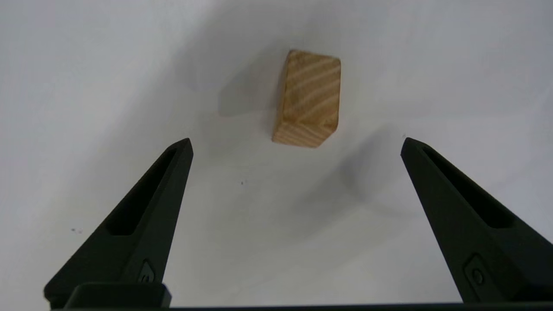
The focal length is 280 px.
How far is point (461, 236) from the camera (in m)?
0.085
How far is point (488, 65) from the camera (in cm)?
13.4
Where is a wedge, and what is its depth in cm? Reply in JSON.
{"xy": [309, 99], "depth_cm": 12.3}
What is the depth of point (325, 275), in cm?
21.4
